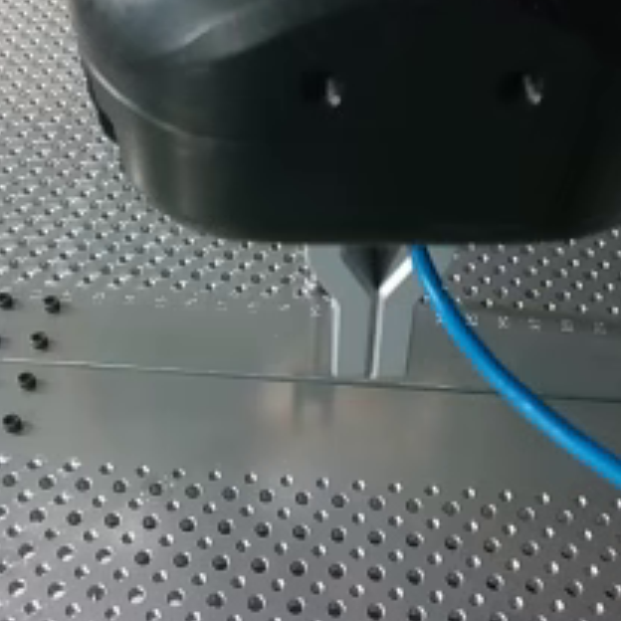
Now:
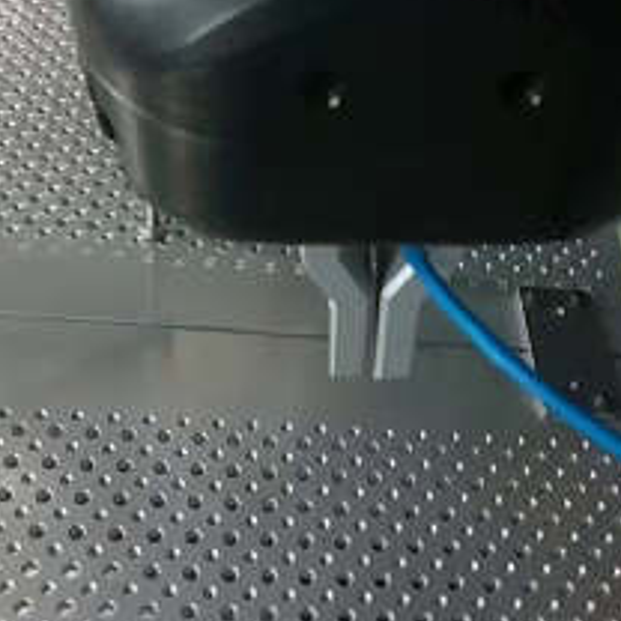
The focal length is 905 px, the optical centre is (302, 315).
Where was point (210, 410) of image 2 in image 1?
[387, 473]
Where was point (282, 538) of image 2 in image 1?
[472, 616]
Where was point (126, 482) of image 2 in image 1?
[304, 549]
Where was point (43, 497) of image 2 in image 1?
[220, 563]
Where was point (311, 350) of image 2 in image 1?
[490, 408]
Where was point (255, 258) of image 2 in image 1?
[424, 310]
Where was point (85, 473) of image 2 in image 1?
[261, 539]
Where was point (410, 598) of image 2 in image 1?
out of view
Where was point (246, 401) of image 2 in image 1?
[424, 463]
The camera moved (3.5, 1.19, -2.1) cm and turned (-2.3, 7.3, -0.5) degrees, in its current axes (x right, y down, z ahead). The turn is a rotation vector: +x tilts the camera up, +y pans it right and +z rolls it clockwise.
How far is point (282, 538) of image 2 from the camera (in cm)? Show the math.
Same point in image 1: (472, 616)
Lens distortion: small
Without the rotation = (472, 616) rotated by (2.3, -7.3, 0.5) degrees = (351, 573)
Shift in x = 351 - 282 = 69 px
Pixels from centre = 351 - 302 = 49 px
Depth = (focal length * move right - pixels from centre * move ahead) / shift = (905 * 3.5 - 49 * (-2.1)) / 69 = (3167.5 - (-102.9)) / 69 = 3270.4 / 69 = 47.4 cm
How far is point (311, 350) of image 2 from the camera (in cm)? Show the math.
Same point in image 1: (490, 408)
Lens distortion: small
Without the rotation = (490, 408) rotated by (2.3, -7.3, 0.5) degrees = (371, 371)
Shift in x = 371 - 311 = 60 px
Pixels from centre = 371 - 302 = 69 px
Depth = (focal length * move right - pixels from centre * move ahead) / shift = (905 * 3.5 - 69 * (-2.1)) / 60 = (3167.5 - (-144.9)) / 60 = 3312.4 / 60 = 55.2 cm
